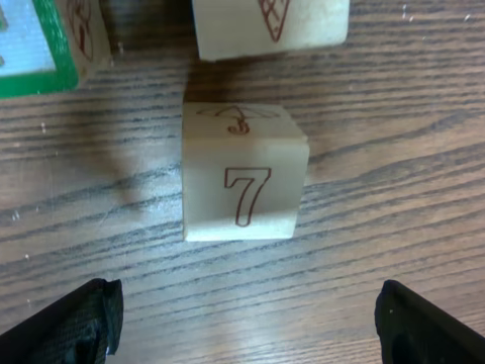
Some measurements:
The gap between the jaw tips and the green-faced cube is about 0.080 m.
